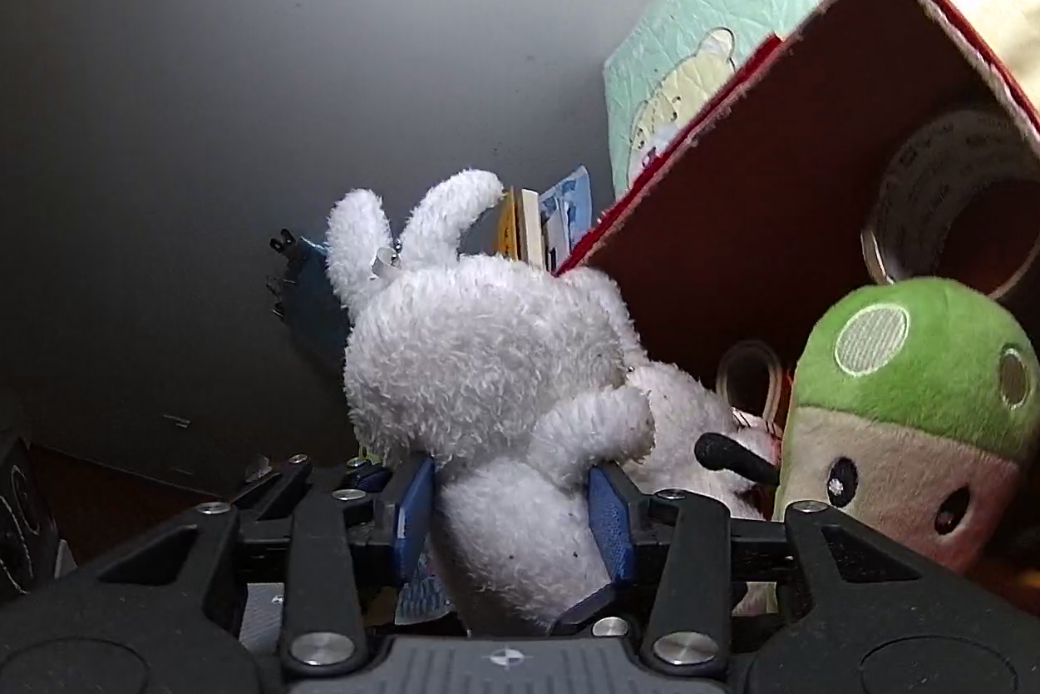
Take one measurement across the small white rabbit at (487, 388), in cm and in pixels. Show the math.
Physical span ≈ 6.7 cm
Edges: (374, 453), (609, 319)
Span in pixels = √((609 − 374)² + (453 − 319)²) = 271 px
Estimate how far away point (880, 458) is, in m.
0.13
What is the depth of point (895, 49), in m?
0.16
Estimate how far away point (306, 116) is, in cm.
70.9
